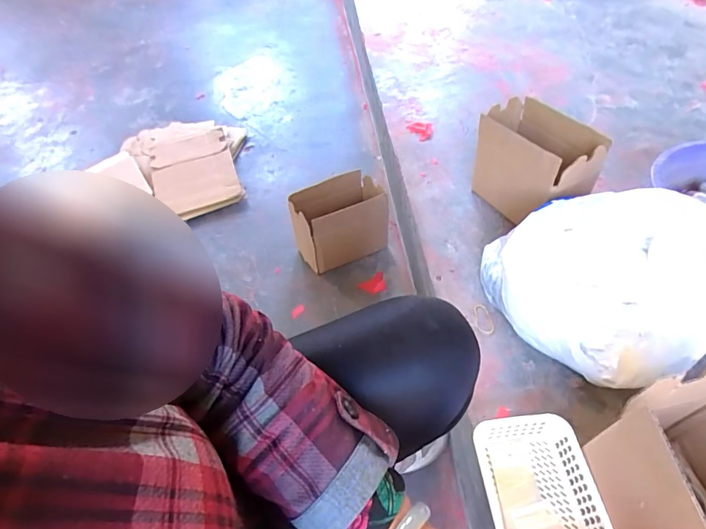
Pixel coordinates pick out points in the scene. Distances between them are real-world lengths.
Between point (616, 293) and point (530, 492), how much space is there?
1.040 feet

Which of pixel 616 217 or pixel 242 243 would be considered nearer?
pixel 616 217

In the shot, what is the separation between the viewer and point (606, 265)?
2.124 ft

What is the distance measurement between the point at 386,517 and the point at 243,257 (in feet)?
2.932

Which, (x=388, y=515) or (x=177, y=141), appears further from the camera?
(x=177, y=141)

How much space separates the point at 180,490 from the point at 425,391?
0.821ft

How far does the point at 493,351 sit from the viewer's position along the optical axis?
67.9 centimetres

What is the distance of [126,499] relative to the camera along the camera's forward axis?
19.4 cm

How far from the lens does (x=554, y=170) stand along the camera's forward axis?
26.98 inches

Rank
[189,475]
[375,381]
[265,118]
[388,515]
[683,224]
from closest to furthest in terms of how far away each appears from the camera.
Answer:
[189,475] < [388,515] < [375,381] < [683,224] < [265,118]

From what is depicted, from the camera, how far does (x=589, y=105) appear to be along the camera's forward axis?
107.8cm

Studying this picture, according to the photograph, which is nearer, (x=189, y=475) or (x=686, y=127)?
(x=189, y=475)

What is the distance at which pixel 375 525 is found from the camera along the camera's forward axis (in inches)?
12.07

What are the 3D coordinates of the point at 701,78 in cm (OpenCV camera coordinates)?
(92.4, -49.3, 111.0)

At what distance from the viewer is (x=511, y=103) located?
77.9cm

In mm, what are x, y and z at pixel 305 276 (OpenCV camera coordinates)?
(-119, 31, 1044)

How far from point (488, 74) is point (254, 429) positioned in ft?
3.862

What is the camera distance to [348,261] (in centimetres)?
107.2

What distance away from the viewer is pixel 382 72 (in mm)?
1304

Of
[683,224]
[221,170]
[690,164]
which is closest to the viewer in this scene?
[683,224]

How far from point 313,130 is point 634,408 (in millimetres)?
1277

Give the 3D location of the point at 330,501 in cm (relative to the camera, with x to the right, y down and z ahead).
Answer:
(-1.6, 17.4, 30.8)

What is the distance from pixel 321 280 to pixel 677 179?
2.514ft
